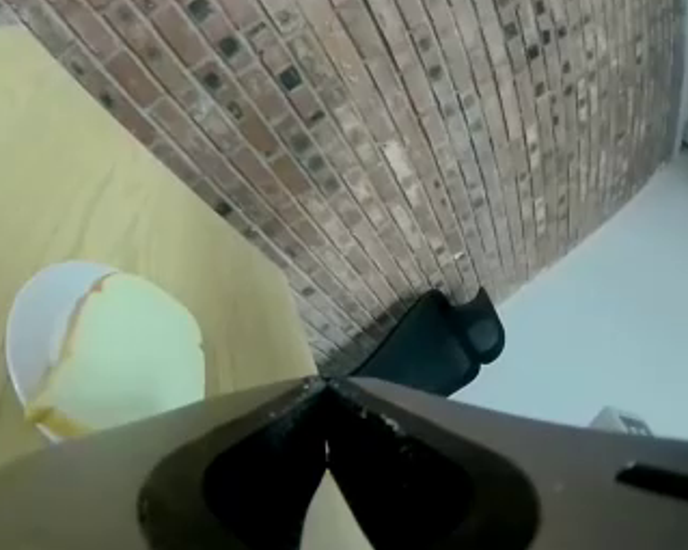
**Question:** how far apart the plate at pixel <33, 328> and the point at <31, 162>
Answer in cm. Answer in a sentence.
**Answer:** In the real scene, the plate at pixel <33, 328> and the point at <31, 162> are separated by 16.2 centimetres, point to point.

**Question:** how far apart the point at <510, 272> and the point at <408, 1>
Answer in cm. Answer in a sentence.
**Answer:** In the real scene, the point at <510, 272> and the point at <408, 1> are separated by 117.1 centimetres, point to point.

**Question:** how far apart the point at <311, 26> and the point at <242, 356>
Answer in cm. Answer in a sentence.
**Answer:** In the real scene, the point at <311, 26> and the point at <242, 356> are separated by 59.3 centimetres, point to point.

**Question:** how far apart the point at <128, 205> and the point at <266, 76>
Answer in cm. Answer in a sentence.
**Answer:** In the real scene, the point at <128, 205> and the point at <266, 76> are separated by 40.7 centimetres, point to point.

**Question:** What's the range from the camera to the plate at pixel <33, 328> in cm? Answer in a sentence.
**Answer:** Along the camera's viewing axis, the plate at pixel <33, 328> is 15.6 centimetres out.

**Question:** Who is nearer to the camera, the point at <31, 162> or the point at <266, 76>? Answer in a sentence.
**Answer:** Out of the point at <31, 162> and the point at <266, 76>, closest to the camera is the point at <31, 162>.

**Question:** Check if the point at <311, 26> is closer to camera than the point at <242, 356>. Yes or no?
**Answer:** No

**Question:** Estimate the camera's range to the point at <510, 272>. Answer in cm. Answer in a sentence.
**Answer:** Measured from the camera, the point at <510, 272> is 136.5 centimetres away.

